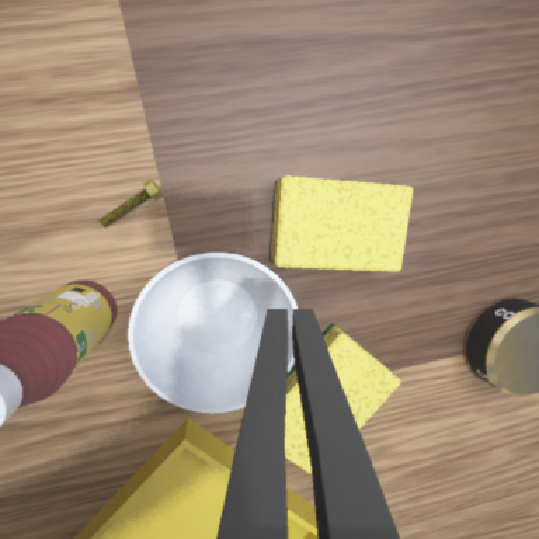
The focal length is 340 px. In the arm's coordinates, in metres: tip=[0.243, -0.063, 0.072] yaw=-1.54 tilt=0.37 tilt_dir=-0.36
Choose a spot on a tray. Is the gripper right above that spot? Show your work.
Tray: at (160, 521)
Going straight down, the gripper lands at: (263, 276)
Error right in the picture ≈ -0.090 m
Error up in the picture ≈ -0.236 m
Picture right, in the arm's axes = (cos(yaw), sin(yaw)) = (cos(-1.54), sin(-1.54)) = (0.031, -1.000)
Picture up, in the arm's axes = (-sin(yaw), cos(yaw)) = (1.000, 0.031)
Move = error right · picture right + error up · picture up = -0.090 · (0.031, -1.000) + (-0.236) · (1.000, 0.031) = (-0.239, 0.083) m
New position = tip + move = (0.243, -0.063) + (-0.239, 0.083) = (0.004, 0.020) m
Length of the move = √((-0.239)² + 0.083²) = 0.253 m
Lined up (within 0.02 m)? 0.253 ≥ 0.02, so no
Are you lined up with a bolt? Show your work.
Bolt: at (132, 202)
Going straight down, the gripper lands at: (263, 276)
Error right in the picture ≈ -0.093 m
Error up in the picture ≈ 0.052 m
Picture right, in the arm's axes = (cos(yaw), sin(yaw)) = (cos(-1.54), sin(-1.54)) = (0.031, -1.000)
Picture up, in the arm's axes = (-sin(yaw), cos(yaw)) = (1.000, 0.031)
Move = error right · picture right + error up · picture up = -0.093 · (0.031, -1.000) + 0.052 · (1.000, 0.031) = (0.049, 0.095) m
New position = tip + move = (0.243, -0.063) + (0.049, 0.095) = (0.292, 0.032) m
Length of the move = √(0.049² + 0.095²) = 0.107 m
Lined up (within 0.02 m)? 0.107 ≥ 0.02, so no
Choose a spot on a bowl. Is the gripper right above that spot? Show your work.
Bowl: at (205, 329)
Going straight down, the gripper lands at: (263, 276)
Error right in the picture ≈ -0.045 m
Error up in the picture ≈ -0.050 m
Picture right, in the arm's axes = (cos(yaw), sin(yaw)) = (cos(-1.54), sin(-1.54)) = (0.031, -1.000)
Picture up, in the arm's axes = (-sin(yaw), cos(yaw)) = (1.000, 0.031)
Move = error right · picture right + error up · picture up = -0.045 · (0.031, -1.000) + (-0.050) · (1.000, 0.031) = (-0.051, 0.043) m
New position = tip + move = (0.243, -0.063) + (-0.051, 0.043) = (0.192, -0.020) m
Length of the move = √((-0.051)² + 0.043²) = 0.067 m
Lined up (within 0.02 m)? 0.067 ≥ 0.02, so no
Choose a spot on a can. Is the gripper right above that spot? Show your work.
Can: at (520, 347)
Going straight down, the gripper lands at: (263, 276)
Error right in the picture ≈ 0.222 m
Error up in the picture ≈ -0.066 m
Picture right, in the arm's axes = (cos(yaw), sin(yaw)) = (cos(-1.54), sin(-1.54)) = (0.031, -1.000)
Picture up, in the arm's axes = (-sin(yaw), cos(yaw)) = (1.000, 0.031)
Move = error right · picture right + error up · picture up = 0.222 · (0.031, -1.000) + (-0.066) · (1.000, 0.031) = (-0.059, -0.224) m
New position = tip + move = (0.243, -0.063) + (-0.059, -0.224) = (0.184, -0.287) m
Length of the move = √((-0.059)² + (-0.224)²) = 0.232 m
Lined up (within 0.02 m)? 0.232 ≥ 0.02, so no
